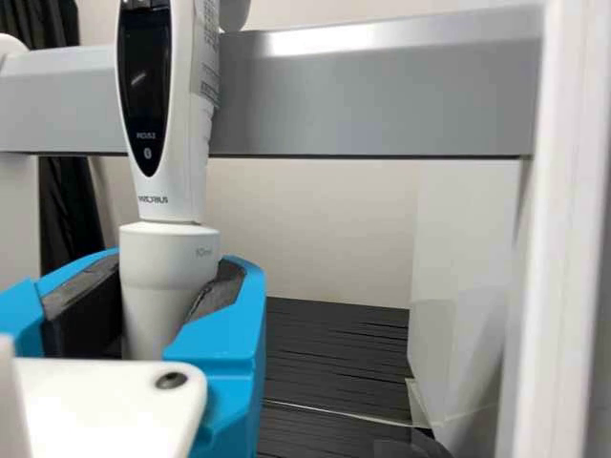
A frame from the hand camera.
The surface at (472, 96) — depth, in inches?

5.7 in.

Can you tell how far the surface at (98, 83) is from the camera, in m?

0.191 m.

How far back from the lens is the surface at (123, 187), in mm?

1065 mm.

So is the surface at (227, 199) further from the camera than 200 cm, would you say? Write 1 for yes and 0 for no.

0

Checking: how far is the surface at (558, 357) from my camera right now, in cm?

13.4 cm.

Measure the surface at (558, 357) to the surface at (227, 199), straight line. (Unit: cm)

79.3 cm.

